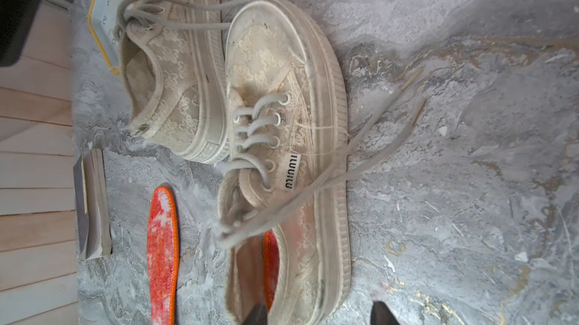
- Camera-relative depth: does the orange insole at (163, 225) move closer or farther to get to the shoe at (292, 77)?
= closer
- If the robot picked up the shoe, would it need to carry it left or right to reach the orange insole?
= left
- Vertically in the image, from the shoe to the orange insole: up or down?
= down
